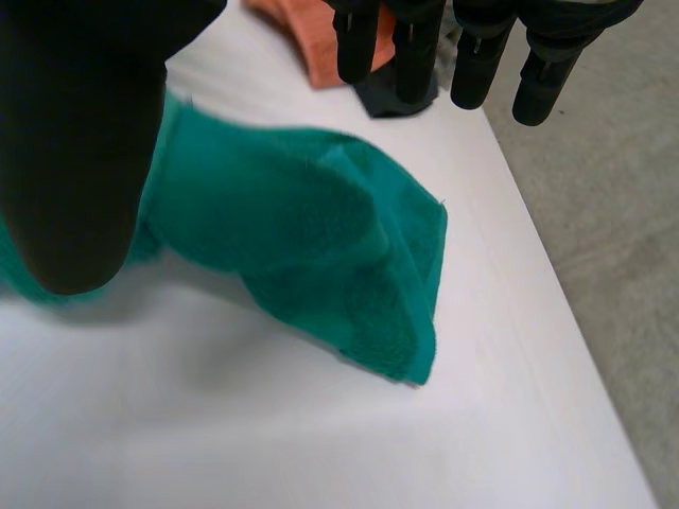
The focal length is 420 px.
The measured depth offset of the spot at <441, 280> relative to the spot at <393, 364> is 10.7 cm.
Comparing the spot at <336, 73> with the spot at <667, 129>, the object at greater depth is the spot at <667, 129>.
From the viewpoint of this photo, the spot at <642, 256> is 50.4 cm away.
